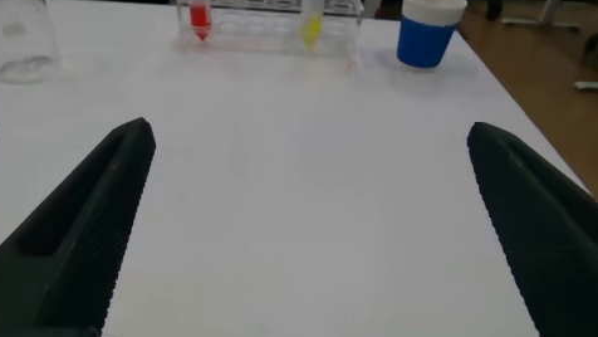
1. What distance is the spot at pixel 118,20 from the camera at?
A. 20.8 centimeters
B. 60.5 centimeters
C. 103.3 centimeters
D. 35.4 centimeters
B
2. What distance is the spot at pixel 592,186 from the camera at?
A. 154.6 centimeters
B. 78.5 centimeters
A
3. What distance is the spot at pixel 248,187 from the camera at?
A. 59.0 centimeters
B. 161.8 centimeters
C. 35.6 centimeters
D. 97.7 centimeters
C
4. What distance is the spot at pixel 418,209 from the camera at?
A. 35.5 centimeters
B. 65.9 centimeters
A
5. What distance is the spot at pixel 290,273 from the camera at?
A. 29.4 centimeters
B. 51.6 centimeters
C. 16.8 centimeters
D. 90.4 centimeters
A
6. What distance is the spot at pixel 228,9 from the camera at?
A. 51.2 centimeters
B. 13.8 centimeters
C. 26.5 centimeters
A
